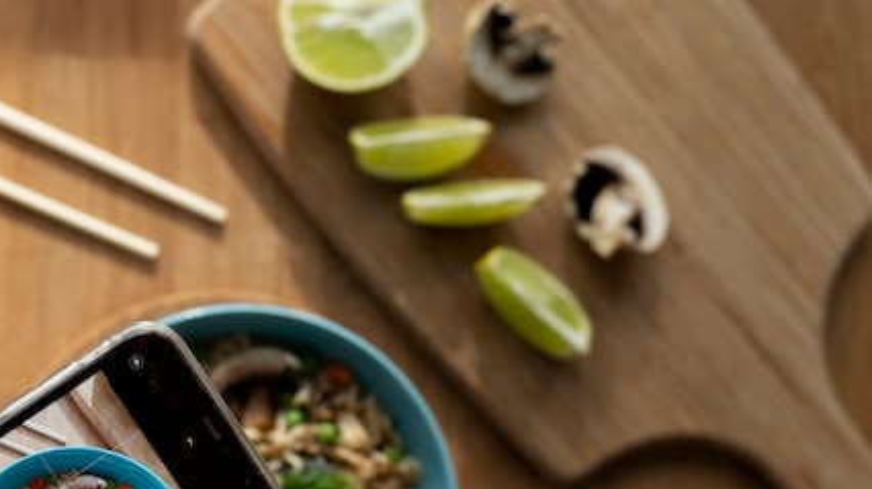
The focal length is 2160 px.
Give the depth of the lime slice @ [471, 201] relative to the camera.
91.0 centimetres.

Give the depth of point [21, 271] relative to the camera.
92.0 centimetres.

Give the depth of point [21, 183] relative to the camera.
92.2 centimetres.

